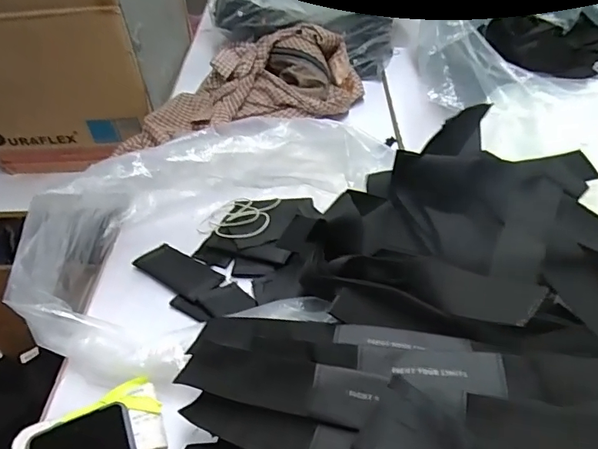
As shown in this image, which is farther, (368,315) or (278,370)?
(368,315)

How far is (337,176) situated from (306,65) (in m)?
0.28

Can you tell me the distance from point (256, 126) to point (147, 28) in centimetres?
33.7

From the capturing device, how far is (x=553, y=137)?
0.49m

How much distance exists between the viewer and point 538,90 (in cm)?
52.8

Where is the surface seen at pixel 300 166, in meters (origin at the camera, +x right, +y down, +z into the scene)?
(0.002, -0.066, 0.548)

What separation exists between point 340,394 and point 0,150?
2.541 feet

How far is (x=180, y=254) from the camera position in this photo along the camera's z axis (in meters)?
0.57

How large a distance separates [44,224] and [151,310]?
0.443 ft

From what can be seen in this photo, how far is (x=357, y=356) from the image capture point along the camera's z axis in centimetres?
35.5

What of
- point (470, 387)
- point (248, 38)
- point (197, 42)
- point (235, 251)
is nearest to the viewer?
point (470, 387)

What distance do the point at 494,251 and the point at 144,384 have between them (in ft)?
1.08

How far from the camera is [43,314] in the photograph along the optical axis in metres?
0.46

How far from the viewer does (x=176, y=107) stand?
75.7 centimetres

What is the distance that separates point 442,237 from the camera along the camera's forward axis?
443 mm

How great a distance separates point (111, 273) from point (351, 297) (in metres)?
0.30

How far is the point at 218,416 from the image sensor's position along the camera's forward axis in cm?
36.8

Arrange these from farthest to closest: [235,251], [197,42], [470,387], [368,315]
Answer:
1. [197,42]
2. [235,251]
3. [368,315]
4. [470,387]

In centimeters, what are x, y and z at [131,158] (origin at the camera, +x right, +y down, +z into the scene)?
(-17.0, -6.6, 48.7)

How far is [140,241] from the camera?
0.59 meters

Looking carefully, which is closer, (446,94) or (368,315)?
(368,315)

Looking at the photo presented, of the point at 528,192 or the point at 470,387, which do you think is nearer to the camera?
the point at 470,387

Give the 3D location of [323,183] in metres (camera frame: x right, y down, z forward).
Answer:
(0.029, -0.047, 0.552)
